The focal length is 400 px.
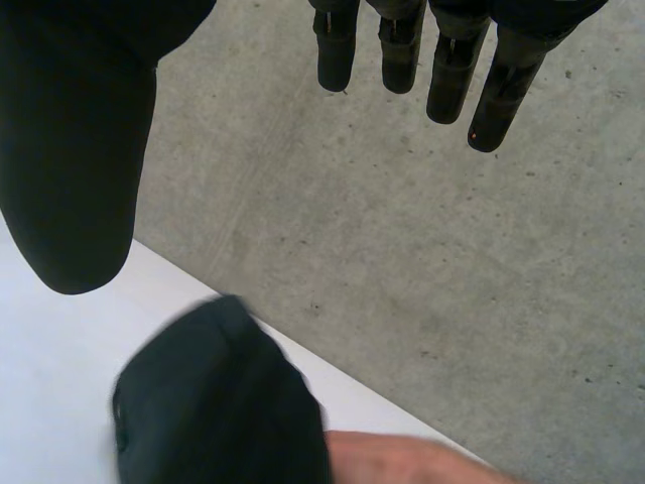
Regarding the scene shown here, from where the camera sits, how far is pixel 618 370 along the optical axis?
0.608m

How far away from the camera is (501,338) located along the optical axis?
64.4cm

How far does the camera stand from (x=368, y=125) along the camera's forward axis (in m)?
0.660

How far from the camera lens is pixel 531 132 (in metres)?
0.605

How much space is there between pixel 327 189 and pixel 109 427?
18.18 inches

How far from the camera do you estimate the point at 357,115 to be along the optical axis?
2.175 ft

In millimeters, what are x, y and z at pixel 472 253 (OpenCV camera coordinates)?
(248, 24, 643)

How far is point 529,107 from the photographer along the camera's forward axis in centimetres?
60.2

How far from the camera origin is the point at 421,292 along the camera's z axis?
26.29 inches

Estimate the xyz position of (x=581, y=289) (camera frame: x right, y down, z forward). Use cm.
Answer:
(40.6, 7.9, 61.0)

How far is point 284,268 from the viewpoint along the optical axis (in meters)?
0.720

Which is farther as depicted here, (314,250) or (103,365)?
(314,250)

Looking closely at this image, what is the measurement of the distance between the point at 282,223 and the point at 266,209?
0.129 feet

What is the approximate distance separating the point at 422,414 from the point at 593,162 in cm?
48.9

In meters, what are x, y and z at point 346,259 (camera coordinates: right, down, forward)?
(0.047, 0.036, 0.692)

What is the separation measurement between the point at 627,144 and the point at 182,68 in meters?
0.739

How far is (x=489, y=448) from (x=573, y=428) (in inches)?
5.34

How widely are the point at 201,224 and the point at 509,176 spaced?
541mm

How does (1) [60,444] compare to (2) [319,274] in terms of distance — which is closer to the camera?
(1) [60,444]

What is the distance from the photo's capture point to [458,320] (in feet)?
2.159
